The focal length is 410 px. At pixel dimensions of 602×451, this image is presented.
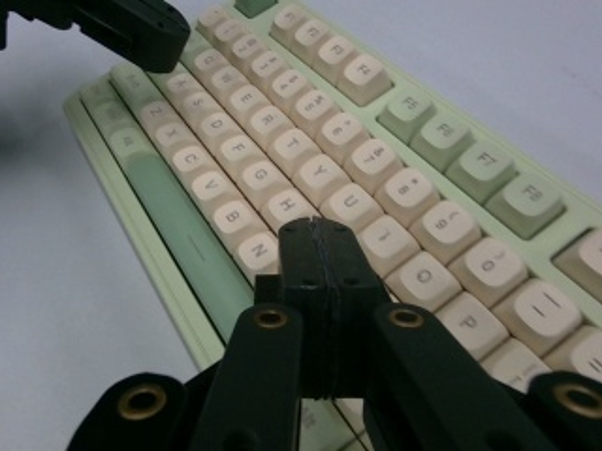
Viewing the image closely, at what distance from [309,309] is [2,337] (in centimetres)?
16.6

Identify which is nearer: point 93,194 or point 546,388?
point 546,388

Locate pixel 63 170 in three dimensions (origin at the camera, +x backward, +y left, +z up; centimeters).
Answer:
(-22.0, 13.3, 3.1)

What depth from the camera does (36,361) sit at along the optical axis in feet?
0.535

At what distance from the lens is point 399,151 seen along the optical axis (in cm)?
16.5

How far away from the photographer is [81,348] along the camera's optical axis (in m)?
0.165

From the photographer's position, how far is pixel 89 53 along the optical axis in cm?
27.7

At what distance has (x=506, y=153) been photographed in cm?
14.8

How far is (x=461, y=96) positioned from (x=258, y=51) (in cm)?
10.8

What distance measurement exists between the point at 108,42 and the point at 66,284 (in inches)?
4.25

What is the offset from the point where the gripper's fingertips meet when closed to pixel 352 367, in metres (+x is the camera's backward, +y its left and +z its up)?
(0.036, -0.008, -0.020)

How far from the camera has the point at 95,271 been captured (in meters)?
0.183

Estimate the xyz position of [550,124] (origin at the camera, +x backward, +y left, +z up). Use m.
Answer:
(-0.204, -0.120, 0.049)

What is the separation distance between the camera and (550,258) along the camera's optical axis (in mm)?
139

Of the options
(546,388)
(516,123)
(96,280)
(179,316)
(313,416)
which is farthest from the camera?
(516,123)

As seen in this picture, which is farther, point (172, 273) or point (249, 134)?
point (249, 134)

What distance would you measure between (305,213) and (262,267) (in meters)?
0.027

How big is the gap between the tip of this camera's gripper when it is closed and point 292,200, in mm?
48

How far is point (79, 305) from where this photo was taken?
0.175 meters

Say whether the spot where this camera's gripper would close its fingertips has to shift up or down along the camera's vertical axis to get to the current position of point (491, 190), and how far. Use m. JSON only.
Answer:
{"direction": "up", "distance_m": 0.019}

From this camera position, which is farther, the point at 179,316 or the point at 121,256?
the point at 121,256

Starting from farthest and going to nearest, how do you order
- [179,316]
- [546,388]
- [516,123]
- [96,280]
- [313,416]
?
[516,123] → [96,280] → [179,316] → [313,416] → [546,388]

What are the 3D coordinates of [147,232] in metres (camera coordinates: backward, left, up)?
(-0.164, 0.063, -0.003)

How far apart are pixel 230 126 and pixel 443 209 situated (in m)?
0.097

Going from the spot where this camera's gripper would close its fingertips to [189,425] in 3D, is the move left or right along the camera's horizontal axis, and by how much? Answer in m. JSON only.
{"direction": "left", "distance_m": 0.017}

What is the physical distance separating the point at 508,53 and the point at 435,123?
0.368ft

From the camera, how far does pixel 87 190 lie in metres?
0.210
